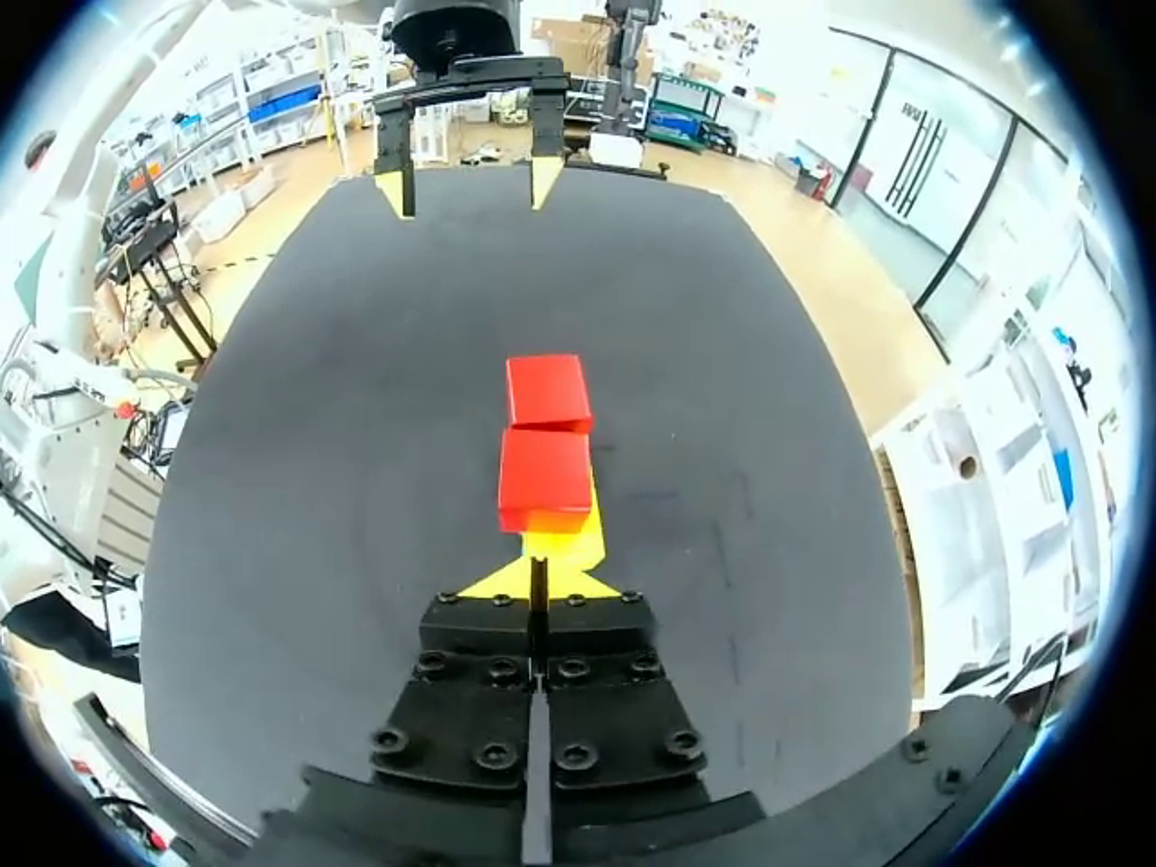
Determine whether the red cube @ [548, 398] is wider than 0.06 m.
no

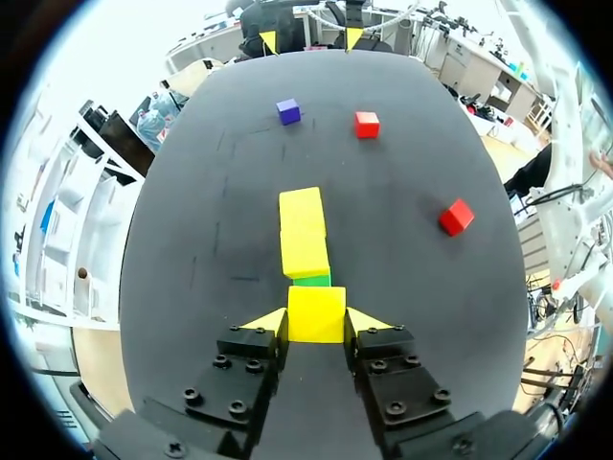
Determine whether the plain yellow cube @ [303, 249] is wider than 0.056 m.
no

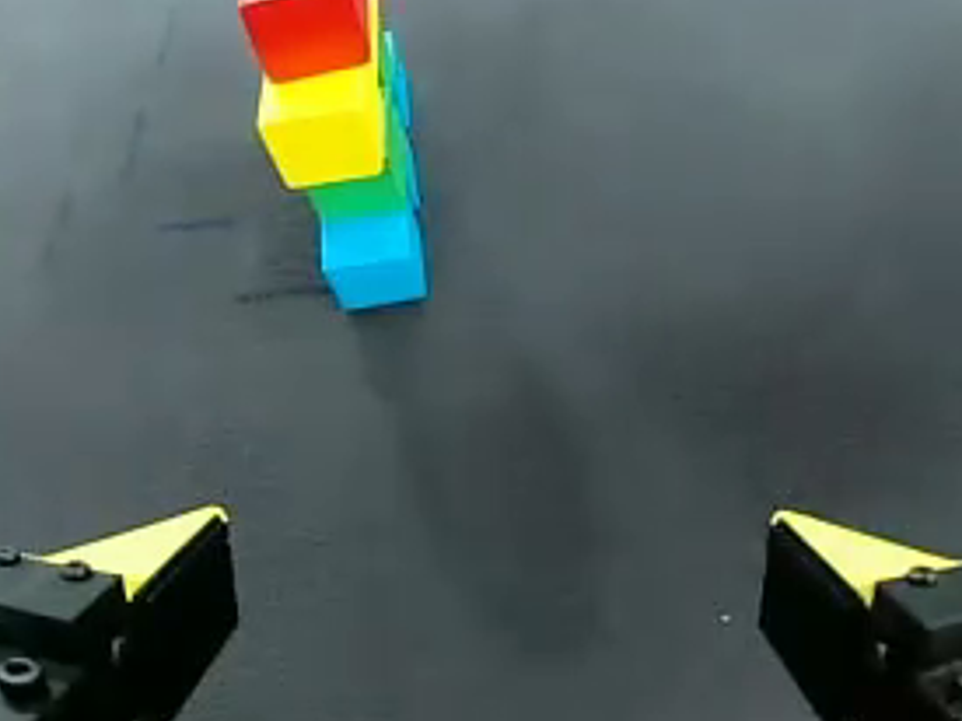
Determine whether the blue cube @ [372, 253] is wider than 0.06 m.
no

